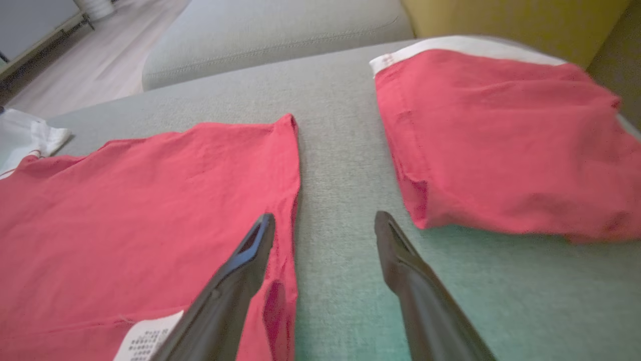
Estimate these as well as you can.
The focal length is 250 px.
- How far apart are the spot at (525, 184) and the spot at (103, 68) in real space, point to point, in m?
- About 2.131 meters.
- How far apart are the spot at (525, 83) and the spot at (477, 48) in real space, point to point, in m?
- About 0.051 meters.
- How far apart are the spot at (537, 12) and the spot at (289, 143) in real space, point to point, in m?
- About 0.434 meters.
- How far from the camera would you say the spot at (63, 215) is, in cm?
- About 19.0 centimeters.
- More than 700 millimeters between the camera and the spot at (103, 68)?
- Yes.
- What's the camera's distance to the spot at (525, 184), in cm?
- About 11.8 centimeters.
